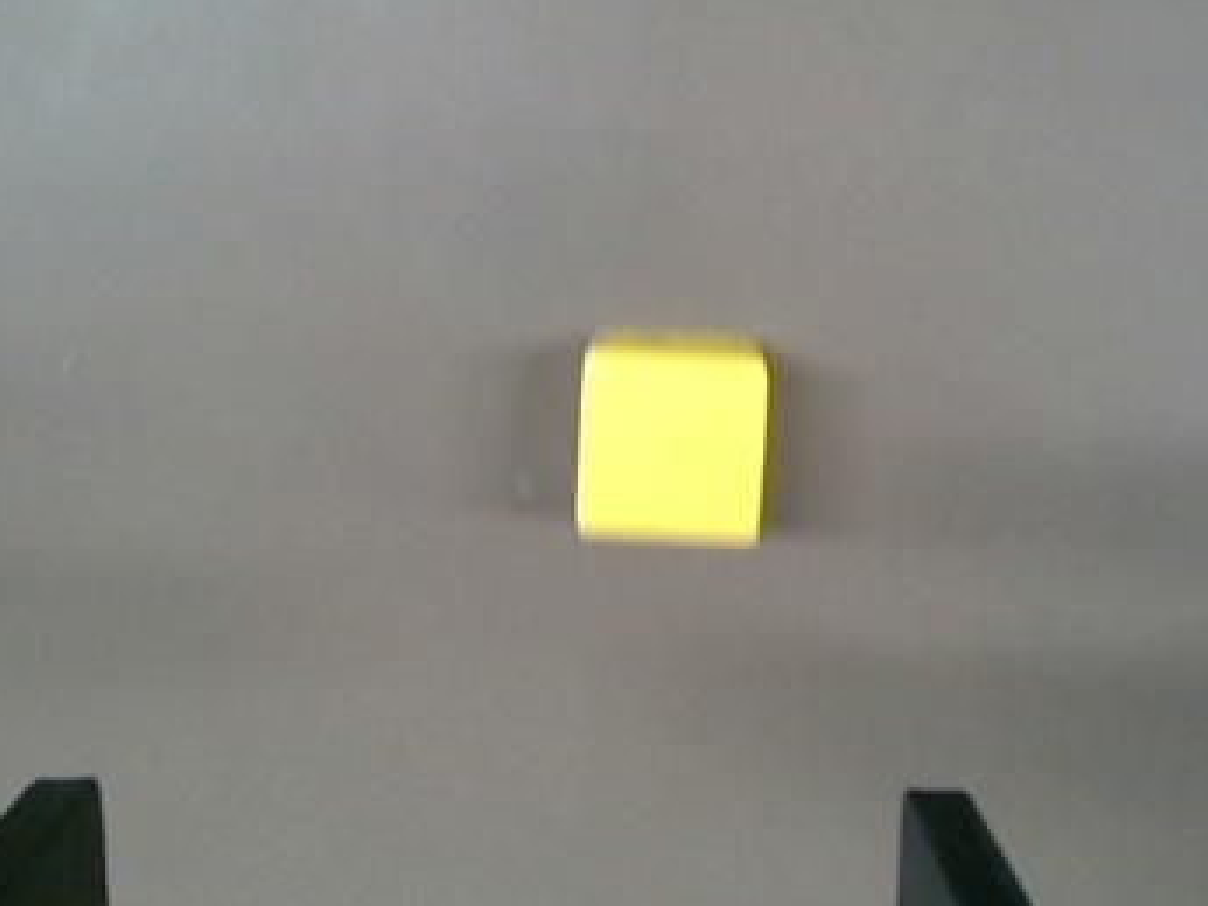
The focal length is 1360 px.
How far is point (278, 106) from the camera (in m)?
0.415
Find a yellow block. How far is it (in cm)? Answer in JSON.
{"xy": [670, 404], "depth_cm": 35.6}
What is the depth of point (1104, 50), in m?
0.393
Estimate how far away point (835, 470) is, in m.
0.413
